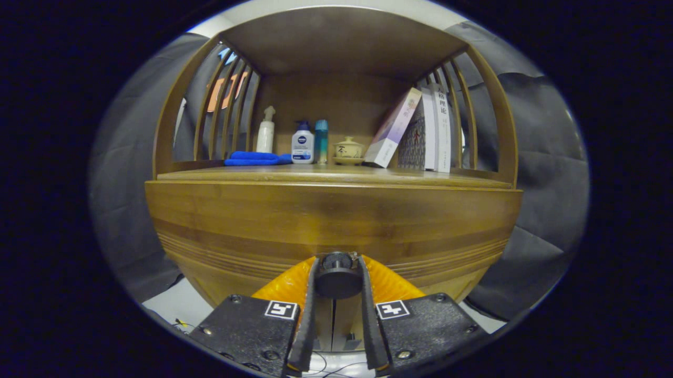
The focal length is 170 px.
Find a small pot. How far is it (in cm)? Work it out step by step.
Location: (347, 148)
Opposite edges: (334, 146), (362, 147)
Size in the image = sqrt((362 - 334)**2 + (147 - 146)**2) = 28 px
Actual size ~ 7.1 cm
Depth = focal length * actual size / size in the image = 170 * 7.1 / 28 = 43.1 cm
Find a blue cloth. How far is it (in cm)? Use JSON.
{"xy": [242, 158], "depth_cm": 32.8}
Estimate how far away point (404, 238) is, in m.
0.15
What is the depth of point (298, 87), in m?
0.43
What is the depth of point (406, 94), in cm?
31.9
